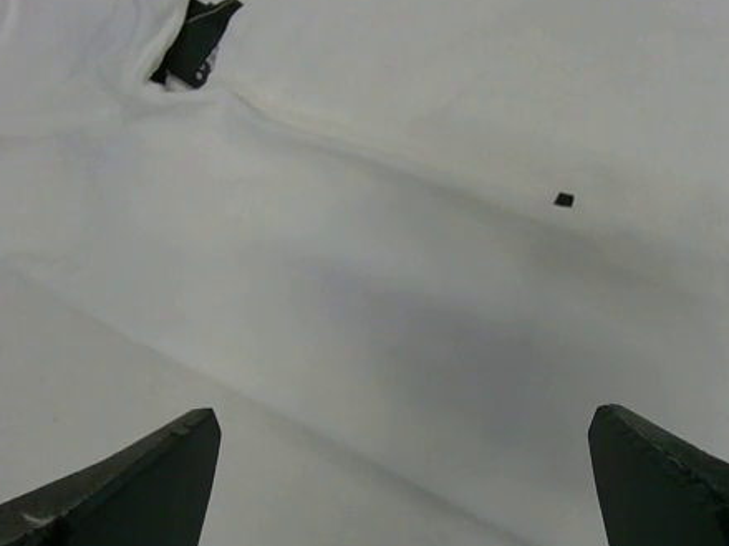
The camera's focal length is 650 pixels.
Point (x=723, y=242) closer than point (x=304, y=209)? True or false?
true
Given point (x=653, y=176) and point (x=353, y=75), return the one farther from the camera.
point (x=353, y=75)
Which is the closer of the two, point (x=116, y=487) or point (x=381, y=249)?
point (x=116, y=487)
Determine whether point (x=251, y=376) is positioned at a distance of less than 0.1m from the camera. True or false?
false
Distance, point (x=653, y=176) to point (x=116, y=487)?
0.210m
